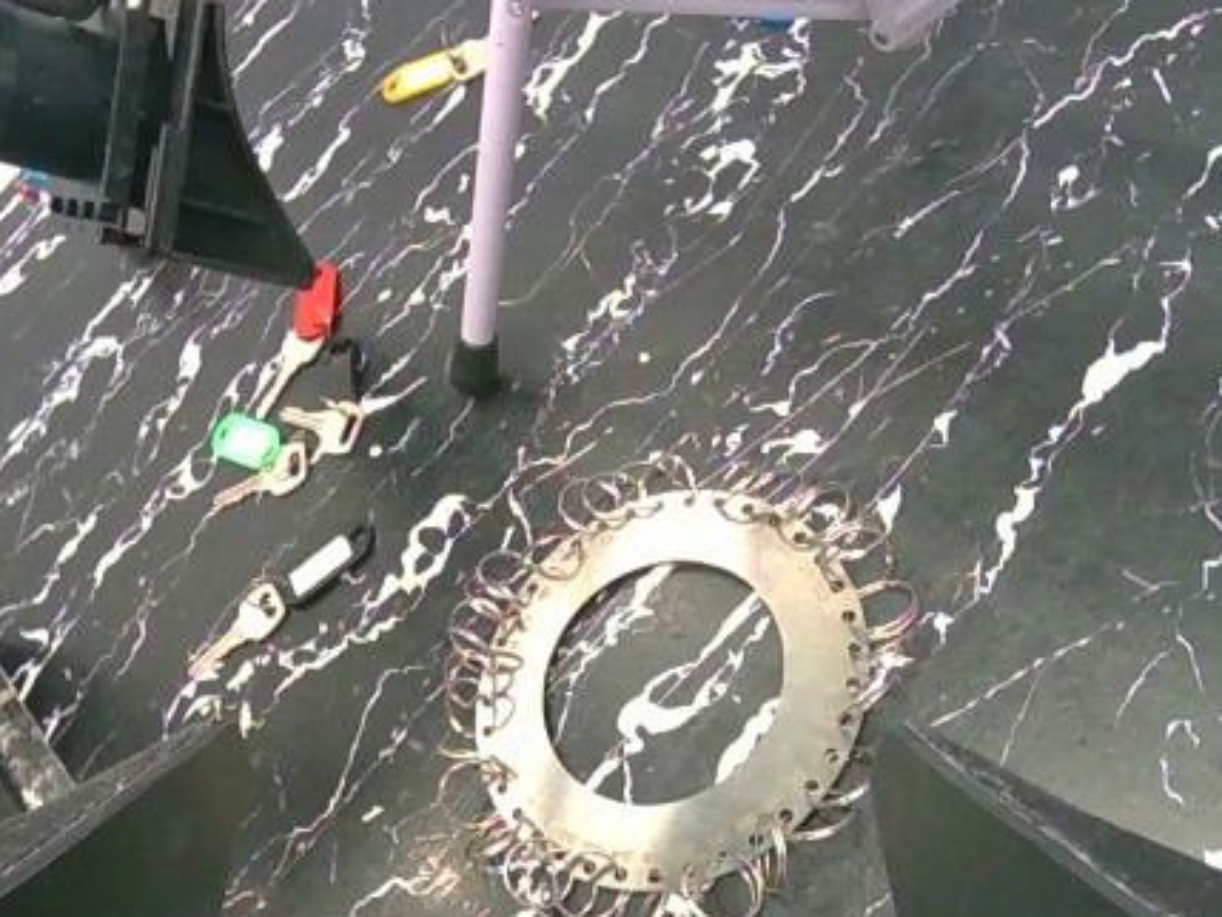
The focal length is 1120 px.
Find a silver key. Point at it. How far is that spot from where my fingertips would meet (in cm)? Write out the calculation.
Where the fingertips would meet: at (557, 749), depth: about 14.9 cm
Silver key: at (266, 610), depth: about 47.3 cm
Ahead = object depth - fingertip depth = 47.3 - 14.9 = 32.4 cm
Right of the fingertips: about -12.6 cm
Down from the fingertips: about -1.6 cm
Total distance = sqrt(ahead^2 + right^2 + down^2) = sqrt(32.4^2 + (-12.6)^2 + (-1.6)^2) = 34.8 cm
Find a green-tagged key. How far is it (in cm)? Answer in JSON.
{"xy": [246, 439], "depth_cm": 52.3}
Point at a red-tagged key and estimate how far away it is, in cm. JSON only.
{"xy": [323, 303], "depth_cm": 54.1}
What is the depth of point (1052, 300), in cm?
36.9
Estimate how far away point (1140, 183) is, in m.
0.372
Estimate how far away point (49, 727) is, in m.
0.508
